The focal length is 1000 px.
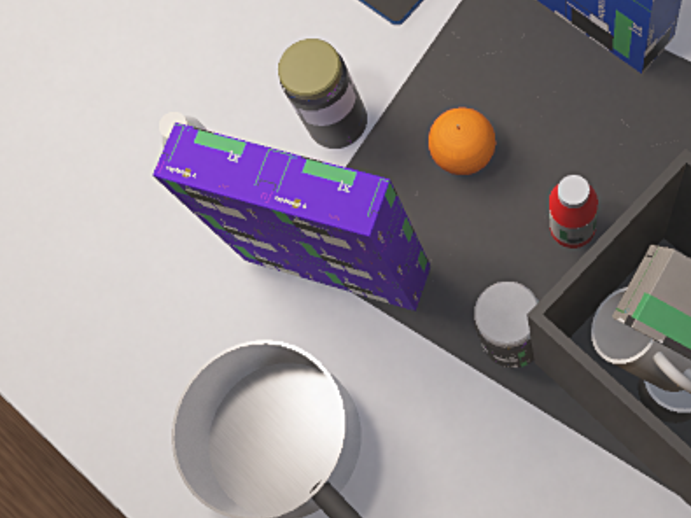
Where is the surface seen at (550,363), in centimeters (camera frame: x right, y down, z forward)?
(19.5, 9.9, 94.3)

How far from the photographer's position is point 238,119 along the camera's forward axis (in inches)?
46.66

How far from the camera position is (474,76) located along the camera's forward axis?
3.734 feet

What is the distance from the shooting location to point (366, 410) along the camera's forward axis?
1.057 metres

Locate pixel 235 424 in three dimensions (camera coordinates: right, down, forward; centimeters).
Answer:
(-11.4, 17.3, 107.8)

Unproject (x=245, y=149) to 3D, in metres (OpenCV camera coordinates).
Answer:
(-0.085, -0.094, 0.872)

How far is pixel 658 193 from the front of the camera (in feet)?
2.743

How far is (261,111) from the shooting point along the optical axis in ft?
3.879

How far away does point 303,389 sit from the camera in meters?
1.073

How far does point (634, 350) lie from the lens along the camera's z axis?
0.913 metres

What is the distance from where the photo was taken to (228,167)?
0.871 m

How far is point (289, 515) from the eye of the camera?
97.7 centimetres
